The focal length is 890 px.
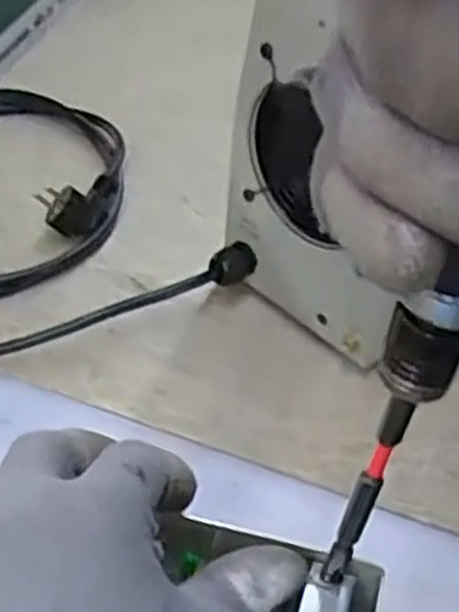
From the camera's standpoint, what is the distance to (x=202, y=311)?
0.698 m

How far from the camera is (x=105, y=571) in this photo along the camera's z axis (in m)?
0.207

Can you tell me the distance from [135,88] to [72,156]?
0.129 meters

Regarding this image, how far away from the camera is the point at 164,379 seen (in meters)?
0.657

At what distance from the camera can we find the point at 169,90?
0.928 meters

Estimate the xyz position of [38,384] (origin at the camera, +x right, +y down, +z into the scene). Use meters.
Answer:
(-0.138, 0.057, 0.639)

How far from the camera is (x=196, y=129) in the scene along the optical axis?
2.932 ft

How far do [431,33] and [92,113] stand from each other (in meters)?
0.747

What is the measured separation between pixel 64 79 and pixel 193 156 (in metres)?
0.157

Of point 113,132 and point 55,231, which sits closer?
point 55,231

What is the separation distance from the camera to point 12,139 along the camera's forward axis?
84.3 cm

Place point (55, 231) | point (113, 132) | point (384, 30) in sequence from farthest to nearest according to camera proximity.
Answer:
point (113, 132) > point (55, 231) > point (384, 30)

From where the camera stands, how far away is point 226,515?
59.8 centimetres

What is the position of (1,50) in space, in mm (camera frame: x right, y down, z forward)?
(-238, -260, 978)

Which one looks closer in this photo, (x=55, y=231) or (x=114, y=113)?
(x=55, y=231)

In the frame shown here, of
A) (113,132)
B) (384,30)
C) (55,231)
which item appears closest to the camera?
(384,30)

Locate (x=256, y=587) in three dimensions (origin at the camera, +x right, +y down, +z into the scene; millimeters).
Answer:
(8, 83, 254)

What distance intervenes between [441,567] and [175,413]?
0.692 ft

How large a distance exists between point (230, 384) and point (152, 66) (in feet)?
1.370

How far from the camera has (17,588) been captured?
0.204 meters

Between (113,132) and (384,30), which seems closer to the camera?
(384,30)

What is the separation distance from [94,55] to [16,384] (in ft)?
1.422

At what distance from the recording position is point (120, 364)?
0.660 metres
